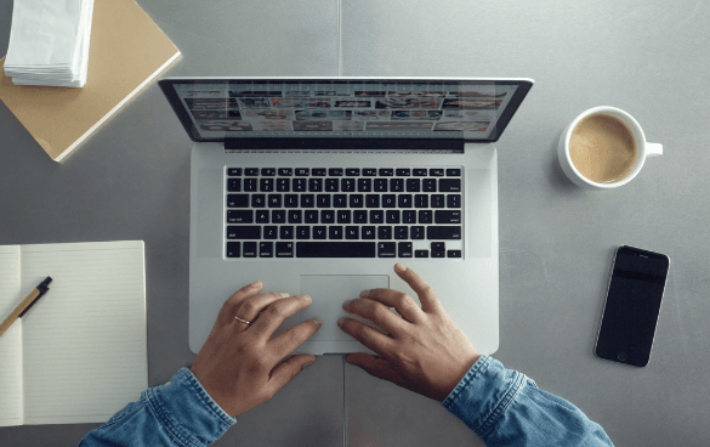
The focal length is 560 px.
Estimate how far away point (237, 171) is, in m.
0.631
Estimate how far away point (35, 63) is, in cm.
64.4
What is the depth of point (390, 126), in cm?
61.7
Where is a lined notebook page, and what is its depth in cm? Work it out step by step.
Pixel: (84, 332)
Endpoints: (74, 422), (94, 244)
Apparent span = sqrt((94 - 74)^2 + (422 - 244)^2) = 179 px
Actual span: about 21.0 cm
Depth = focal length * actual span / apparent span = 560 * 21.0 / 179 = 65.7 cm
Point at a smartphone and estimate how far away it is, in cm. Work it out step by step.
Pixel: (632, 306)
Endpoints: (620, 362), (643, 250)
Apparent span = sqrt((643 - 620)^2 + (362 - 250)^2) = 114 px
Actual span: about 13.6 cm
Depth = focal length * actual span / apparent span = 560 * 13.6 / 114 = 66.8 cm
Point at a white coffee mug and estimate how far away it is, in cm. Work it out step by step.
Pixel: (637, 136)
Endpoints: (560, 159), (662, 145)
Apparent span = sqrt((662 - 560)^2 + (159 - 145)^2) = 103 px
Actual span: about 11.8 cm
Depth = focal length * actual span / apparent span = 560 * 11.8 / 103 = 64.2 cm
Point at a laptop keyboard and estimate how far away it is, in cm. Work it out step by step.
Pixel: (344, 213)
Endpoints: (227, 213), (463, 213)
Apparent span = 463 - 227 = 236 px
Actual span: about 26.6 cm
Depth = focal length * actual span / apparent span = 560 * 26.6 / 236 = 63.1 cm
